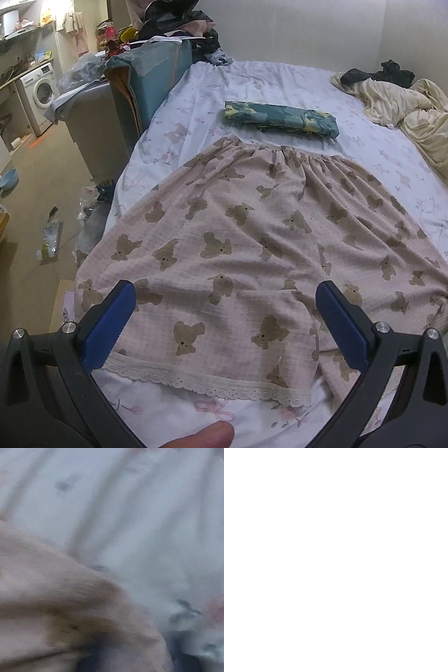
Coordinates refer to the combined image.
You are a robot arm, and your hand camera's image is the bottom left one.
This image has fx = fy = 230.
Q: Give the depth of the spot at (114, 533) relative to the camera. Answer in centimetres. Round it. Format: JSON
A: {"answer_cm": 14}
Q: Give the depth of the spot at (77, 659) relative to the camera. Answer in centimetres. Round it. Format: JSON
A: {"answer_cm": 10}
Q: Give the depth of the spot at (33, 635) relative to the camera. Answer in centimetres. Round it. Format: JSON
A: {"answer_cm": 11}
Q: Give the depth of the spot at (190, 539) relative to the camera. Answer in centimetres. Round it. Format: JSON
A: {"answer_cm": 14}
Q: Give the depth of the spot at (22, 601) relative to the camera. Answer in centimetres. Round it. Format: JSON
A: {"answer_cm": 12}
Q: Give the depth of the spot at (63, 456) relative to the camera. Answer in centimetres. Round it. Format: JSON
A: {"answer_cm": 18}
